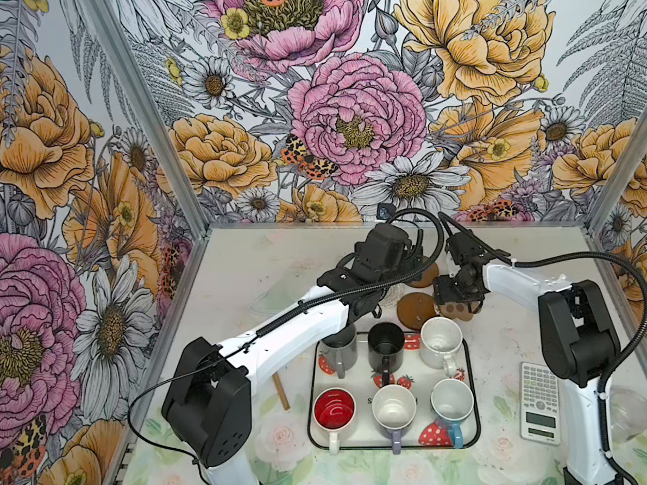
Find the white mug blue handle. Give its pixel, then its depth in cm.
(450, 398), 86.6 cm
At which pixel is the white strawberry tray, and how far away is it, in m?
(415, 403), 0.803 m
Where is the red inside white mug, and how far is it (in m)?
(334, 409), 0.860 m
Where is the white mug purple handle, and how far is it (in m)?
(393, 407), 0.878 m
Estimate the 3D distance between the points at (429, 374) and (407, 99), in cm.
64.8
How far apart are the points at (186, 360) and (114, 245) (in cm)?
55.4
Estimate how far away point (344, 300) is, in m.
0.59
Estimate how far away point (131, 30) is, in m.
0.87
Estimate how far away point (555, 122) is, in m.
1.04
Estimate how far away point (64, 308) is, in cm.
73.9
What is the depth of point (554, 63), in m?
0.93
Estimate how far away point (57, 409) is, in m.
0.72
